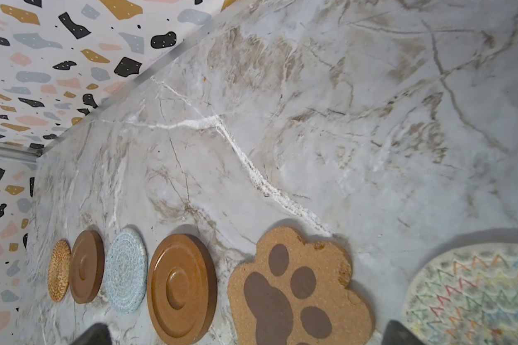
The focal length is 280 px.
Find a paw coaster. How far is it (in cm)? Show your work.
Location: (303, 320)
Opposite edges: (228, 288), (367, 339)
Span in the image = sqrt((367 - 228)^2 + (339 - 288)^2) = 148 px
True span ≈ 12.1 cm
Distance = focal length * true span / span in the image = 280 * 12.1 / 148 = 22.9 cm
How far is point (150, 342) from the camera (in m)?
0.333
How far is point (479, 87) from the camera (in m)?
0.167
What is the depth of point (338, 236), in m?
0.208
